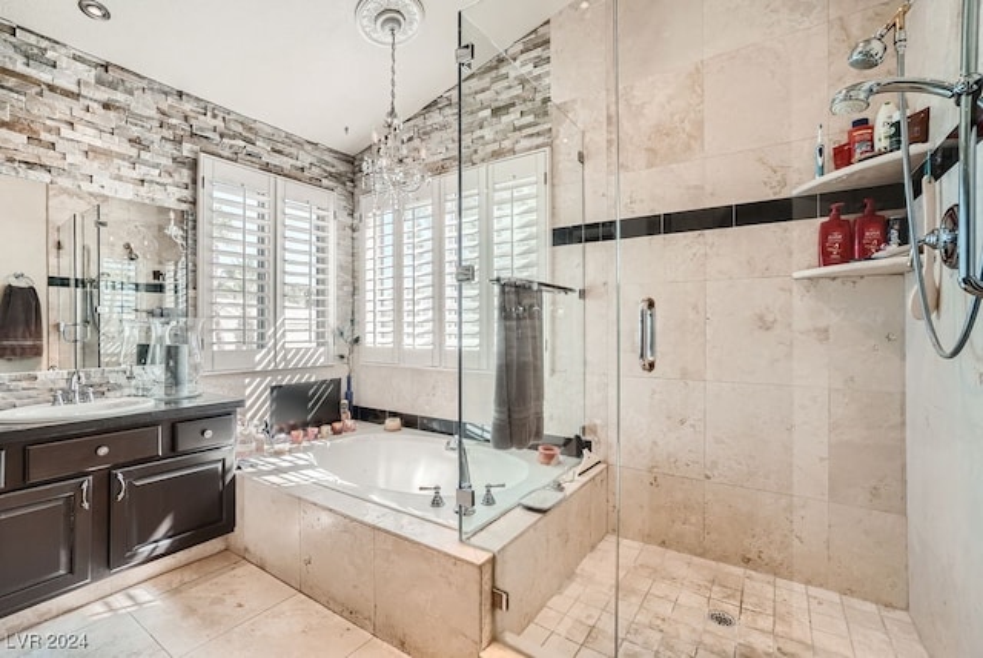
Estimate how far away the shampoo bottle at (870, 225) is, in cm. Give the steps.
Edge pixels: (869, 197), (869, 258)
Real size ≈ 23.7 cm
Size in pixels = 258 − 197 = 61 px
Focal length ≈ 440 px
Distance from the camera = focal length × real size / size in pixels = 440 × 23.7 / 61 = 171.0 cm
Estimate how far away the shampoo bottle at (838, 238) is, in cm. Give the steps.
Edge pixels: (836, 202), (836, 265)
Real size ≈ 25.5 cm
Size in pixels = 265 − 202 = 63 px
Distance from the camera = focal length × real size / size in pixels = 440 × 25.5 / 63 = 178.1 cm
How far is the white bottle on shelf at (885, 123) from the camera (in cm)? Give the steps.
Edge pixels: (888, 100), (879, 153)
Real size ≈ 19.4 cm
Size in pixels = √((888 − 879)² + (153 − 100)²) = 54 px
Distance from the camera = focal length × real size / size in pixels = 440 × 19.4 / 54 = 158.1 cm
